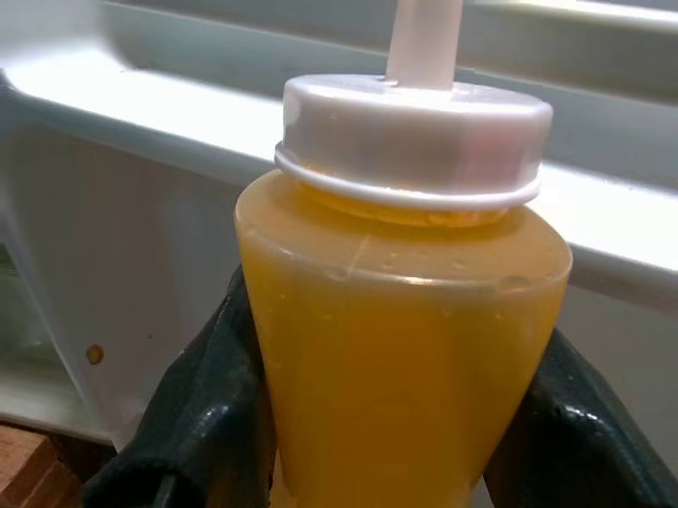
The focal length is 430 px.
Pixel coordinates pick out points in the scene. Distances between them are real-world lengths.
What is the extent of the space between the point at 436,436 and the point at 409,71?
0.052m

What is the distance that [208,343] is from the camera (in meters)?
0.061

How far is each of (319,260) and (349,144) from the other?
1.6 centimetres

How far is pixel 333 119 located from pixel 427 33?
1.9 centimetres

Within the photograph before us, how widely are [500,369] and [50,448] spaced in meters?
0.844

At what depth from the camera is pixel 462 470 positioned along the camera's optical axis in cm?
6.3

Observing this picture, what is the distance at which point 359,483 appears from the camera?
0.209 ft

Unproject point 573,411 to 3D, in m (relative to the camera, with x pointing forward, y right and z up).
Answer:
(0.055, 0.031, -0.021)

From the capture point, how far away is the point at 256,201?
6.5cm

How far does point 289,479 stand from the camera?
0.227 feet

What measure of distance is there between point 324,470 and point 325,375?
1.8 centimetres

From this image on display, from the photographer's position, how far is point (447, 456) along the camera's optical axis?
6.1cm

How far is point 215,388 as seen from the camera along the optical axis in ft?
0.182

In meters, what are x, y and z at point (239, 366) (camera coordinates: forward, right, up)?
(0.058, -0.013, -0.016)

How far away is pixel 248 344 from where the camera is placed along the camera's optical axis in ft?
0.202

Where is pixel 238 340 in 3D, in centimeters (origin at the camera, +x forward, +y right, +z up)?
(6.1, -1.4, -1.3)

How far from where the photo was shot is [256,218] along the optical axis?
61 millimetres

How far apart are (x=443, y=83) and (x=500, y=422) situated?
0.163 feet
